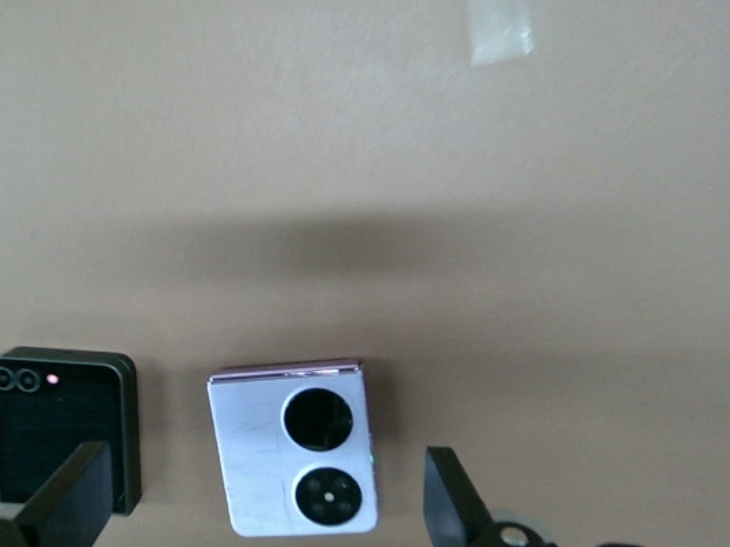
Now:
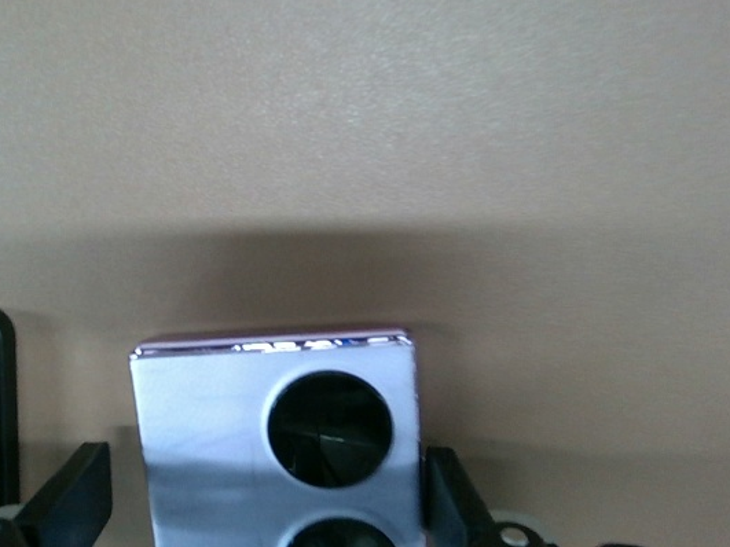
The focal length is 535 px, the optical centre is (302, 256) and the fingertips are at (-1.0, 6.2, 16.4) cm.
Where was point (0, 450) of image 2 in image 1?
[132, 437]
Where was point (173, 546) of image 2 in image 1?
[234, 486]
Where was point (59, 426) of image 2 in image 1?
[167, 422]
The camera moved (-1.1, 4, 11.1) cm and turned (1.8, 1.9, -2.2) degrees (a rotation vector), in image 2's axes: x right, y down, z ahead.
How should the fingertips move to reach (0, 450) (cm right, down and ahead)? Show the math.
Match in image 1: (132, 437)
Lens distortion: small
Without the rotation = (132, 437) rotated by (-1.8, -1.9, 2.2) degrees = (103, 451)
Disparity in x = 103 - 0 = 103 px
Pixels from centre = 103 - 302 = -199 px
Depth = (focal length × move right - pixels from centre × move ahead) / disparity = (535 × (-1.1) - (-199) × 11.1) / 103 = (-588.5 - (-2208.9)) / 103 = 1620.4 / 103 = 15.7 cm
Right of the camera ≈ -9.0 cm
Down from the camera ≈ 5.8 cm
Offset = (right, down, depth) - fingertips = (-9.0, 5.8, 15.7) - (-1.0, 6.2, 16.4) = (-8.0, -0.4, -0.7) cm
Would closing now pinch that exact spot? no
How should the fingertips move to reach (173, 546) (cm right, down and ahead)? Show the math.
Match in image 1: (234, 486)
Lens distortion: small
Without the rotation = (234, 486) rotated by (-1.8, -1.9, 2.2) degrees = (205, 504)
Disparity in y = 504 - 546 = -42 px
Pixels from centre = 504 - 256 = 248 px
Depth = (focal length × move down - pixels from centre × move ahead) / disparity = (535 × 4 - 248 × 11.1) / (-42) = (2140 - 2752.8) / (-42) = -612.8 / (-42) = 14.6 cm
Right of the camera = (x - centre x) × depth / focal length = (173 - 302) × 14.6 / 535 = -3.5 cm
Down from the camera = (y - centre y) × depth / focal length = (546 - 256) × 14.6 / 535 = 7.9 cm
Offset = (right, down, depth) - fingertips = (-3.5, 7.9, 14.6) - (-1.0, 6.2, 16.4) = (-2.5, 1.7, -1.8) cm
Would closing now pinch that exact spot? maybe
